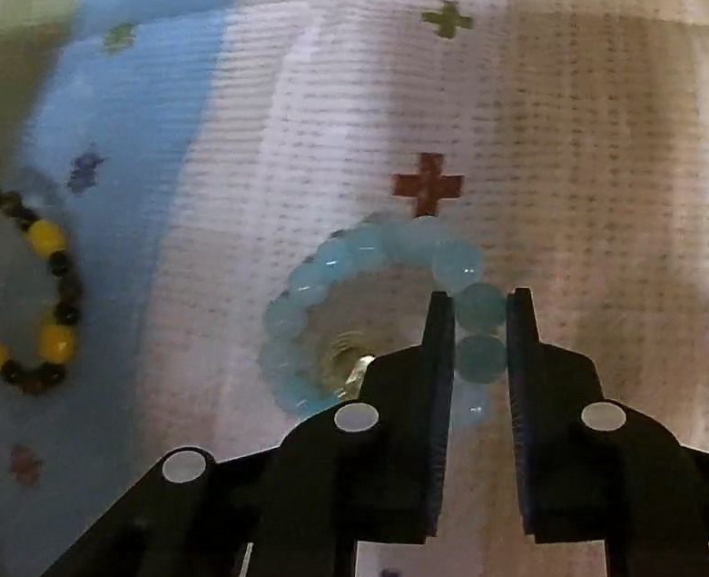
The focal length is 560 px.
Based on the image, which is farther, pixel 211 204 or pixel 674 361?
pixel 211 204

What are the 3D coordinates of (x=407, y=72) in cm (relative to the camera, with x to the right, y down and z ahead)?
(1.5, -6.6, 16.3)

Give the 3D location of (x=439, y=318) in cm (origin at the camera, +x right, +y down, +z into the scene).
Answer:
(1.7, 0.6, 11.1)

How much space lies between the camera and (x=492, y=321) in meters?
0.124

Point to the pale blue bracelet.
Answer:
[345, 303]

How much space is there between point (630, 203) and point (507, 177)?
0.035m

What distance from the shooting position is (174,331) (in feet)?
0.557

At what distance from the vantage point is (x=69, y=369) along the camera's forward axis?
0.597 feet

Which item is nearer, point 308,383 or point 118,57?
point 308,383

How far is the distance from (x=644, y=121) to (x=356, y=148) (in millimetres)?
85

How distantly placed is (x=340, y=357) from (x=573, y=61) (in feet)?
0.360

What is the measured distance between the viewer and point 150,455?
165mm

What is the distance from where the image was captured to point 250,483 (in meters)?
0.081

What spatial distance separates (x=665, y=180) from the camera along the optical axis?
0.133m

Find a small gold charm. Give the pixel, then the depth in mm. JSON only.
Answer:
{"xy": [345, 357], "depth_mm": 151}

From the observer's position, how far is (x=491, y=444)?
135mm

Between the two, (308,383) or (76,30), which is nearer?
(308,383)

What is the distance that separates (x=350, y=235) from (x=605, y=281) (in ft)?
0.231

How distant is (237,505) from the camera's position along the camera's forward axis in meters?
0.077
